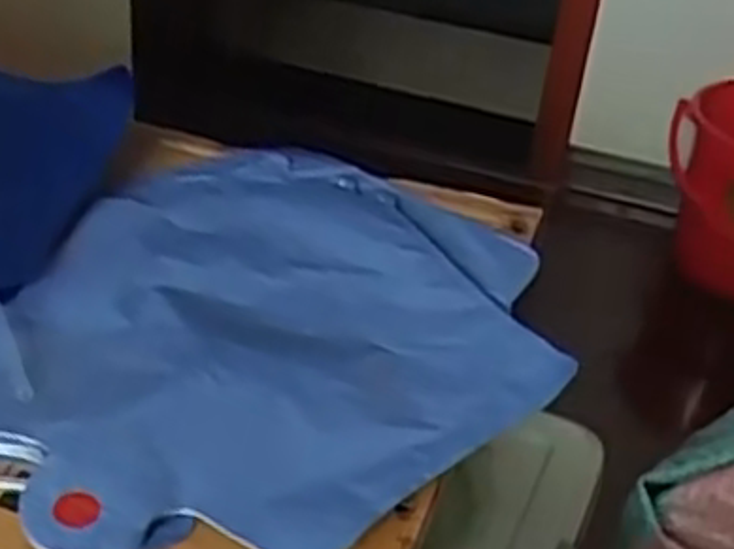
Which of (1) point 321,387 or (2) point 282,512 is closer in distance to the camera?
(2) point 282,512

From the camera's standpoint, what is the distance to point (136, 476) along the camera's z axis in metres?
0.391

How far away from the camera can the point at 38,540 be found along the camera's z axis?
36.7cm

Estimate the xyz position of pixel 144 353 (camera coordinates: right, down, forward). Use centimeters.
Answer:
(-8.8, 3.1, 45.2)

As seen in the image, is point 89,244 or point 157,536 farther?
point 89,244

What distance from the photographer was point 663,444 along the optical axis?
1.892m

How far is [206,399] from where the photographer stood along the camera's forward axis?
0.430 m

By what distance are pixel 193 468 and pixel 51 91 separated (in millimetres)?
277

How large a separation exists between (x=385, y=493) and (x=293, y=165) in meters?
0.255

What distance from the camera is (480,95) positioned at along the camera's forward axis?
9.634 ft

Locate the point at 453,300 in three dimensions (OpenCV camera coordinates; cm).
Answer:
(3.9, 1.2, 52.2)

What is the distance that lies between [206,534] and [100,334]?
0.374 feet

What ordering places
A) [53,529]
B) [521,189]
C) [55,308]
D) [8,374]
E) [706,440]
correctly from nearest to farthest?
[53,529] < [8,374] < [55,308] < [706,440] < [521,189]

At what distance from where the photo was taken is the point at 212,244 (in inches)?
21.26

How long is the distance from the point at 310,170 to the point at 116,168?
102mm

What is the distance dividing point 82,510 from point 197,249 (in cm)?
18.3

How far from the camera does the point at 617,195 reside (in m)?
2.471

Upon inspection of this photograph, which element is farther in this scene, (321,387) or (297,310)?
(297,310)

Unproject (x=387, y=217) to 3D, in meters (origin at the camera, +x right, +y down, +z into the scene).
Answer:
(0.010, -0.028, 0.579)

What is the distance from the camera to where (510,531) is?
0.922 meters

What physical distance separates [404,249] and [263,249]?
0.067 m

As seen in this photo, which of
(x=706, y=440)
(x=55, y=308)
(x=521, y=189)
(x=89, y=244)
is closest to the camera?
(x=55, y=308)

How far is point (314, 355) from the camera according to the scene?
0.472m
